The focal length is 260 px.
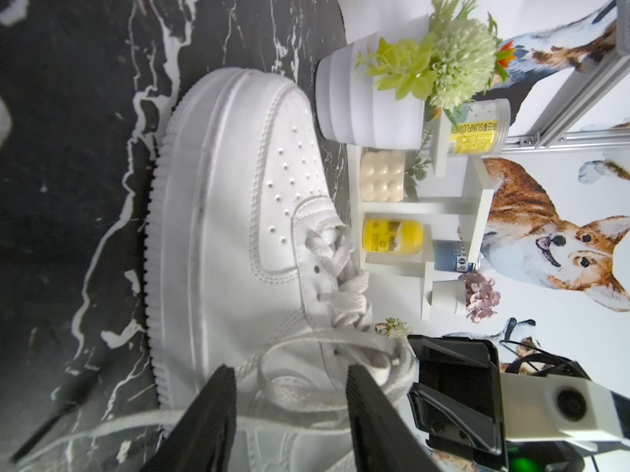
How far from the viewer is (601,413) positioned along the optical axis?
0.713ft

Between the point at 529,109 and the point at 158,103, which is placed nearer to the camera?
the point at 158,103

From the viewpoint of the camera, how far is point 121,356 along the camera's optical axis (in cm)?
10.3

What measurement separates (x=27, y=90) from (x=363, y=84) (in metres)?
0.27

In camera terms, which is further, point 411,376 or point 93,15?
point 411,376

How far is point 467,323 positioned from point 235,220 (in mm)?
782

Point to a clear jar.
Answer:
(472, 137)

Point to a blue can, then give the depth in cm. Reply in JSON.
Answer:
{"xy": [451, 257], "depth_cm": 56.9}

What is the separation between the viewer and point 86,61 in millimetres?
84

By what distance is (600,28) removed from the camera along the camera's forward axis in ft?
1.45

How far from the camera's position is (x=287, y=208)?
0.12 metres

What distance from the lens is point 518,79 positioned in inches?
21.69

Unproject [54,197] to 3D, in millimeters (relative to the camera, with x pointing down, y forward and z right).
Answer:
(-12, 78, -84)

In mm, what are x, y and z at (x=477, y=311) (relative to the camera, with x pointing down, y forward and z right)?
(136, 540, 309)

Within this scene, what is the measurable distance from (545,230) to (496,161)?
7.97 inches

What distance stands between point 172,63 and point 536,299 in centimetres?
86.5

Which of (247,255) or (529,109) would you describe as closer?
(247,255)

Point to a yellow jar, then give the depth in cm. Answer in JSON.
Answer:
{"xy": [393, 240], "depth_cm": 57.9}

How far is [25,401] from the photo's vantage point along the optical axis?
7.5 centimetres

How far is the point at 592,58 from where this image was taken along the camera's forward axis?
1.617 feet
